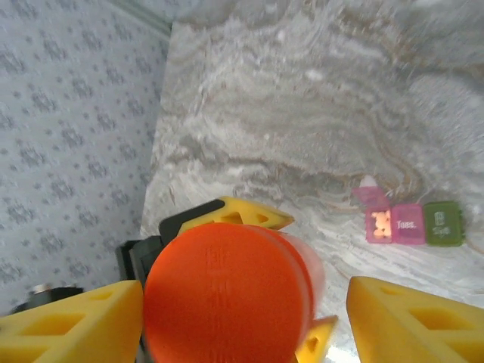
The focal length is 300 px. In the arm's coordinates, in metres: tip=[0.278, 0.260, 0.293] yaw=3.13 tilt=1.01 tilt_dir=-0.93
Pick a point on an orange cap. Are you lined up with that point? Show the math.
Orange cap: at (227, 302)
Going straight down, the gripper lands at: (246, 293)
Error right in the picture ≈ 0.004 m
Error up in the picture ≈ -0.002 m
Picture right, in the arm's axes = (cos(yaw), sin(yaw)) = (cos(3.13), sin(3.13)) = (-1.000, 0.012)
Picture up, in the arm's axes = (-sin(yaw), cos(yaw)) = (-0.012, -1.000)
Move = error right · picture right + error up · picture up = 0.004 · (-1.000, 0.012) + (-0.002) · (-0.012, -1.000) = (-0.004, 0.002) m
New position = tip + move = (0.278, 0.260) + (-0.004, 0.002) = (0.274, 0.262) m
Length of the move = √((-0.004)² + 0.002²) = 0.004 m
Lined up (within 0.02 m)? 0.004 < 0.02, so yes
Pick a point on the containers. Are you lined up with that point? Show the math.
Containers: at (412, 224)
Going straight down, the gripper lands at: (246, 293)
Error right in the picture ≈ -0.015 m (measured in the arm's xy plane; from this camera angle, the point appears right of the landing spot)
Error up in the picture ≈ 0.049 m
Picture right, in the arm's axes = (cos(yaw), sin(yaw)) = (cos(3.13), sin(3.13)) = (-1.000, 0.012)
Picture up, in the arm's axes = (-sin(yaw), cos(yaw)) = (-0.012, -1.000)
Move = error right · picture right + error up · picture up = -0.015 · (-1.000, 0.012) + 0.049 · (-0.012, -1.000) = (0.014, -0.049) m
New position = tip + move = (0.278, 0.260) + (0.014, -0.049) = (0.292, 0.211) m
Length of the move = √(0.014² + (-0.049)²) = 0.051 m
Lined up (within 0.02 m)? 0.051 ≥ 0.02, so no
